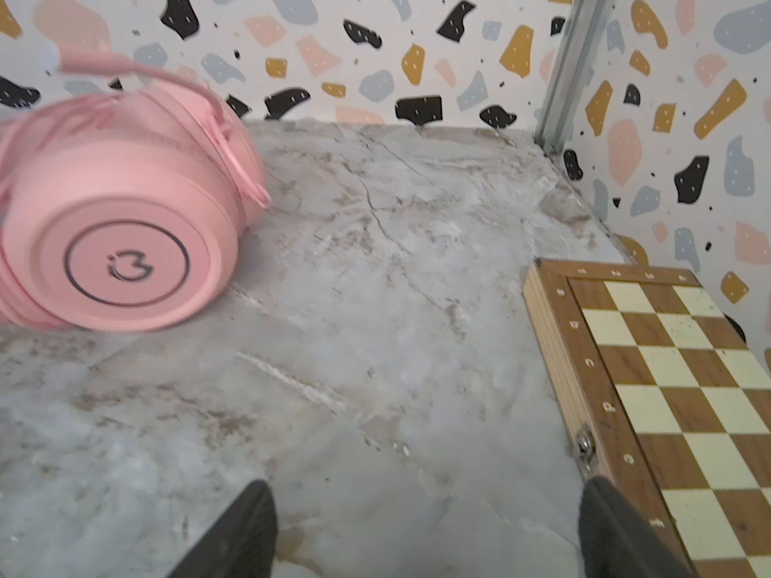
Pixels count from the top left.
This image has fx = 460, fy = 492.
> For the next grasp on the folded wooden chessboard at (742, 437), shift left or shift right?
Should be right.
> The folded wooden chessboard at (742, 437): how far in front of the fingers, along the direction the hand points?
About 102mm.
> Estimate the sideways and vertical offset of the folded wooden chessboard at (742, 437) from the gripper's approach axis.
Shift 161mm to the right and 100mm down.
